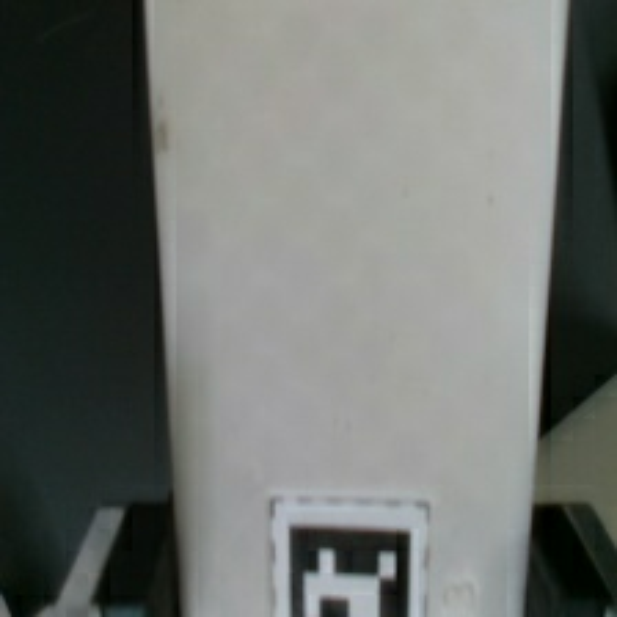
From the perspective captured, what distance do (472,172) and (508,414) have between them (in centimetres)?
2.3

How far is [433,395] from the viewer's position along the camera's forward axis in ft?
0.226

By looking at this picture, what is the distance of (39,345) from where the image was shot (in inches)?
8.25

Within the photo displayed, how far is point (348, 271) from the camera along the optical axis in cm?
6.7

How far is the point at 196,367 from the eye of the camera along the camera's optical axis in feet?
0.230

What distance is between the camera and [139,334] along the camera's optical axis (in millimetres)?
211

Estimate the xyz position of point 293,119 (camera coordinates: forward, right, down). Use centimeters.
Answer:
(6.5, -0.3, -1.5)

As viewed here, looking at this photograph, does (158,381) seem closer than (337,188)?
No

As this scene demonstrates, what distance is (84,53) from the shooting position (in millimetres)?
196

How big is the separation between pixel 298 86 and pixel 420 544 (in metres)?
0.046

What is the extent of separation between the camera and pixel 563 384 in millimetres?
230

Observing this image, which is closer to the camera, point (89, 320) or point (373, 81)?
point (373, 81)

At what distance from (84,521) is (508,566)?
0.215 m

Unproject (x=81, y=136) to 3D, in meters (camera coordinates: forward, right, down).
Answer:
(0.199, -0.106, -0.043)

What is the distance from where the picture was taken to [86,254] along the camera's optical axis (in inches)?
8.09

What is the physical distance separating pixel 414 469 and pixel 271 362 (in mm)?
25

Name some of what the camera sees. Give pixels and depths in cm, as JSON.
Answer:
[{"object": "white tagged panel", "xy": [331, 276], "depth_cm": 6.7}]
